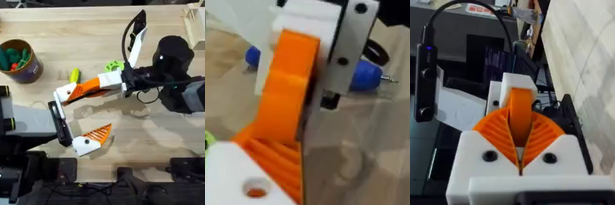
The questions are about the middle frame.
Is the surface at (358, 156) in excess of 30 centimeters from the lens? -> Yes.
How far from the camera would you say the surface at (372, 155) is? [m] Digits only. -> 0.418
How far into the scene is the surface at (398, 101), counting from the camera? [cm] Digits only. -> 51.4
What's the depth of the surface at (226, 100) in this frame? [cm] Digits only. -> 48.9
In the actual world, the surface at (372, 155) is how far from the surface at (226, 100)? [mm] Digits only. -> 209
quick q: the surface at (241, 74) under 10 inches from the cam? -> No.
